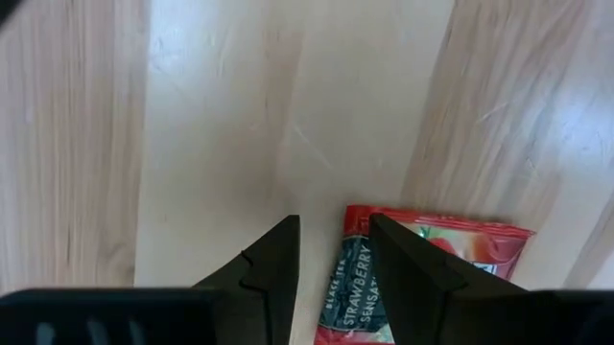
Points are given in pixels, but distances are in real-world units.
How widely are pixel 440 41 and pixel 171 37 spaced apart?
3.25 inches

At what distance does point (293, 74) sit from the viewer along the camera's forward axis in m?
0.097

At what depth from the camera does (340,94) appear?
0.100m

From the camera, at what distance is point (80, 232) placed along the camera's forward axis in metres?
0.105

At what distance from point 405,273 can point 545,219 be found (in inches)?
3.52

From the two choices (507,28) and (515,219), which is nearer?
(507,28)

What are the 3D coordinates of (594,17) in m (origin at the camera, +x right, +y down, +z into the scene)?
(0.094, -0.052, 0.102)

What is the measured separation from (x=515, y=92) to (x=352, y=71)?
0.193ft

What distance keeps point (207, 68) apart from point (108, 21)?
0.029m

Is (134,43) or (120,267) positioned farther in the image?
(120,267)

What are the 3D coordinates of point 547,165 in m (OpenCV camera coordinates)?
(0.091, -0.004, 0.118)

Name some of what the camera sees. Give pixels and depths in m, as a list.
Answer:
- red strawberry sachet [359,291]: 0.121 m

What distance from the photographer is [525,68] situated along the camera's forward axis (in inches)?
4.11

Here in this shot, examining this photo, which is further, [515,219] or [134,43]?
[515,219]

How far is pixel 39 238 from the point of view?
104mm

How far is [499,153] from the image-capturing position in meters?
0.114

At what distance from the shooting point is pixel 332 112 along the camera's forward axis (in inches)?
4.01

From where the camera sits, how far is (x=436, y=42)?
0.098 meters
